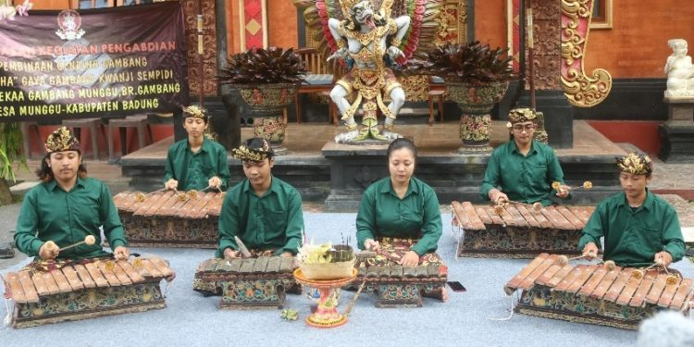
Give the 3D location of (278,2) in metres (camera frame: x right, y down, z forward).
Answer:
(-0.93, -2.35, 12.02)

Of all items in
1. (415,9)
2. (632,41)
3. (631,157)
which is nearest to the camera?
(631,157)

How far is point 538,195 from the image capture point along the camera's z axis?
6.88 m

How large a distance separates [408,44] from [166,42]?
258 centimetres

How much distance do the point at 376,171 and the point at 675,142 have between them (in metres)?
4.31

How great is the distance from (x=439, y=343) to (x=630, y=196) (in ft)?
5.01

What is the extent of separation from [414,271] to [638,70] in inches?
282

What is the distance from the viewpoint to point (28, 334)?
5.14 m

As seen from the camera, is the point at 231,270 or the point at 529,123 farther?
the point at 529,123

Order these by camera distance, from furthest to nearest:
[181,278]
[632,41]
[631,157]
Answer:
[632,41]
[181,278]
[631,157]

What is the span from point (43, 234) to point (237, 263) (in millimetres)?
1264

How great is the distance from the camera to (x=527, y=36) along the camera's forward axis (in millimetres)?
8648

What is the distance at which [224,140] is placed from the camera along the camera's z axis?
31.2 feet

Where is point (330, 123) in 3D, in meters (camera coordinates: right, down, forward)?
(-0.22, -0.68, 11.84)

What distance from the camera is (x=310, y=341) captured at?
4910mm

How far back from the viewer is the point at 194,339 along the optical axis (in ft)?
16.5

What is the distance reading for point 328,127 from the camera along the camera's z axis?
37.7 ft

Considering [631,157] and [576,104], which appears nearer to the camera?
[631,157]

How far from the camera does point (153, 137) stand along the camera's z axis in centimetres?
1213

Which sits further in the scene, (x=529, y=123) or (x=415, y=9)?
(x=415, y=9)

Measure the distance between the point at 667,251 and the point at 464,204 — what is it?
199cm

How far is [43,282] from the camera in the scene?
512 cm

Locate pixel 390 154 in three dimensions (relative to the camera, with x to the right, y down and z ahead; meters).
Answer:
(0.28, -0.12, 5.58)
